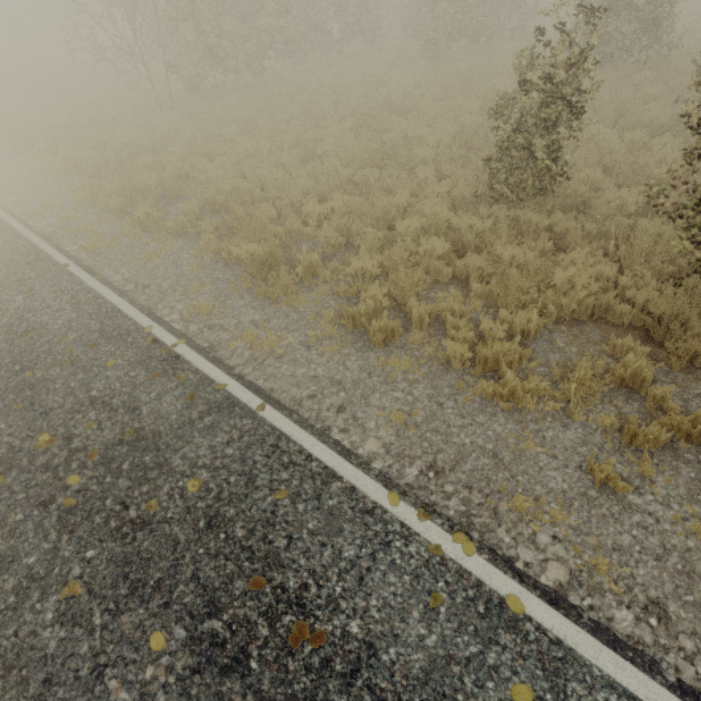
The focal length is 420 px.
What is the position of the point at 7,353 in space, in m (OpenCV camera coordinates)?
(-4.97, 0.04, 5.97)

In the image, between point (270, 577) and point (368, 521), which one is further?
point (368, 521)

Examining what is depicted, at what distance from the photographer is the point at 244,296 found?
6961 mm

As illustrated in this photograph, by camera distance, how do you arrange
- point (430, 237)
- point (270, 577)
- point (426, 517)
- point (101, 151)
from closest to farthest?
point (270, 577) → point (426, 517) → point (430, 237) → point (101, 151)

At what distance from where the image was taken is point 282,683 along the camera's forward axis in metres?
3.03

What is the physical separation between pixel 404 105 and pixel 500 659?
48.6 feet

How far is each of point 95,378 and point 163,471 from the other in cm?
200

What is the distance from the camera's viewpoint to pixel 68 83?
75.1 feet

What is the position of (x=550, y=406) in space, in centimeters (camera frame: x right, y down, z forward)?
(225, 63, 485)

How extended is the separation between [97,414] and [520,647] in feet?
16.0

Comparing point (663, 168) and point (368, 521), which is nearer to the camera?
point (368, 521)

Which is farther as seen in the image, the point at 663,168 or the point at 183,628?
the point at 663,168

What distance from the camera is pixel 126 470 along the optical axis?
4.42 meters

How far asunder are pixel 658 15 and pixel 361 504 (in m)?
16.4

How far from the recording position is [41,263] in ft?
26.2

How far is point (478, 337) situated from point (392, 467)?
7.71 ft

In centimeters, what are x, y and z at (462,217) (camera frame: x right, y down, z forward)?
(191, -229, 730)

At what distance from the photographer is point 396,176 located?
32.2ft

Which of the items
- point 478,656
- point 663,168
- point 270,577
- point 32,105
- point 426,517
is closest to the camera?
point 478,656

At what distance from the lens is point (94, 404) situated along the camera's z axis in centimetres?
515

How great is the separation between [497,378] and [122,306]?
19.1 ft

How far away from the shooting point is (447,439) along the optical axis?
4.68m

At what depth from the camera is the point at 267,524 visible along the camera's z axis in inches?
154
